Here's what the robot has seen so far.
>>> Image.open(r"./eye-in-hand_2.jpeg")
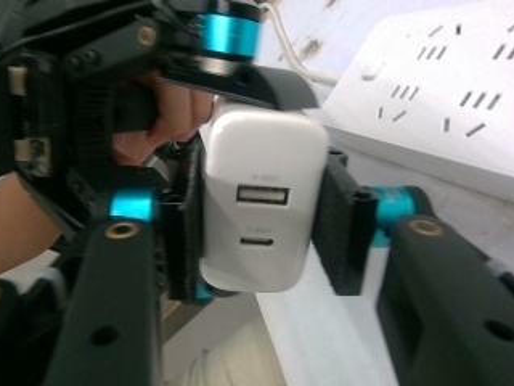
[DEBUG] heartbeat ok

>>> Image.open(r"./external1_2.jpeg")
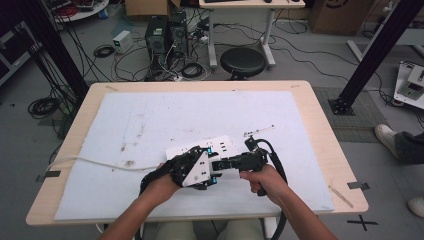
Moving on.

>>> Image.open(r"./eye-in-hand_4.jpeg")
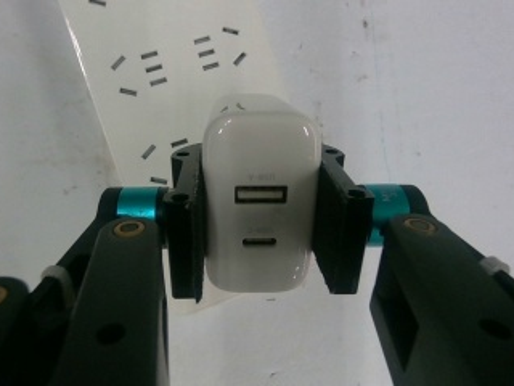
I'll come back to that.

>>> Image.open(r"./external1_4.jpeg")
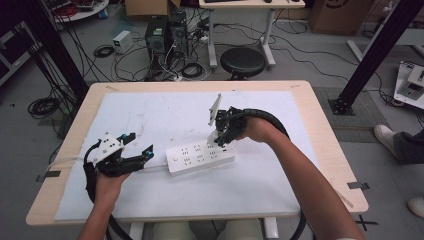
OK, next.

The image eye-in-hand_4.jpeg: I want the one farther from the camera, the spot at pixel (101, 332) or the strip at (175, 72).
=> The strip at (175, 72).
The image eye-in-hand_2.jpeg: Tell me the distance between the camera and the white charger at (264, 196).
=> About 0.09 m.
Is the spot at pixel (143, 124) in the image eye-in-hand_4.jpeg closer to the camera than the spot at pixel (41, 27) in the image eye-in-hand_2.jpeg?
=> No.
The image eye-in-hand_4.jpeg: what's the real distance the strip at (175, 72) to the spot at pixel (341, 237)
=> About 0.11 m.
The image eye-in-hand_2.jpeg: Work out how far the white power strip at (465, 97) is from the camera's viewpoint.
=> About 0.17 m.
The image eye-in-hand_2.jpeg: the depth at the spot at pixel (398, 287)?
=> About 0.07 m.
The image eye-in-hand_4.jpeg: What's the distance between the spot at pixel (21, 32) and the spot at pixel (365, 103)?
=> About 0.19 m.
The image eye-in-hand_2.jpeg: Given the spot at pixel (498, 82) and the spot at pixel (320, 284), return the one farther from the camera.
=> The spot at pixel (320, 284).
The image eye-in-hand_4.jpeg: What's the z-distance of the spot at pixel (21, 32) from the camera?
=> About 0.17 m.
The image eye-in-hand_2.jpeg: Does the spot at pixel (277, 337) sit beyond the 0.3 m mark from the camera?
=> No.
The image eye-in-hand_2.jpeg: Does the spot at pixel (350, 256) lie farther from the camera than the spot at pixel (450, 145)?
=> No.
